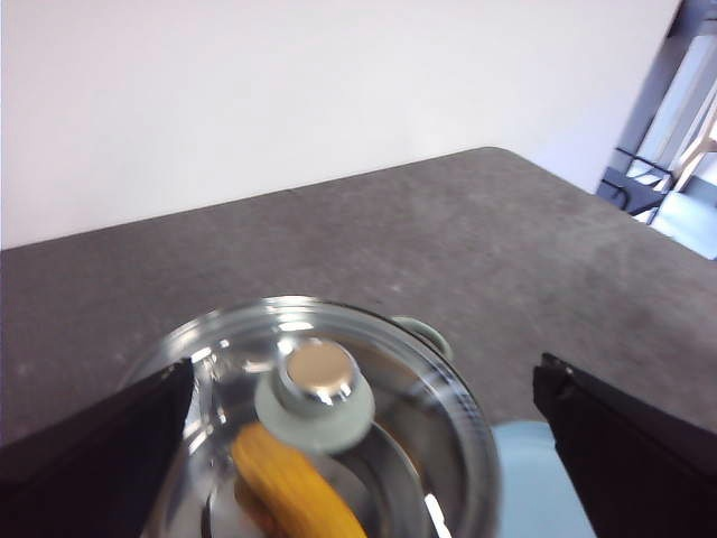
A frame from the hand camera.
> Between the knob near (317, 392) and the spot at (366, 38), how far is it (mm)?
I'd say 657 mm.
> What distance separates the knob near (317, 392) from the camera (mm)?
285 mm, roughly.
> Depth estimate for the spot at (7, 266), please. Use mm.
That's 599 mm.
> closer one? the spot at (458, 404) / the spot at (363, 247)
Looks like the spot at (458, 404).
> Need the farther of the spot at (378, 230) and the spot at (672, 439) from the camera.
It would be the spot at (378, 230).
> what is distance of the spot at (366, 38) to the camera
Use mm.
It's about 786 mm away.
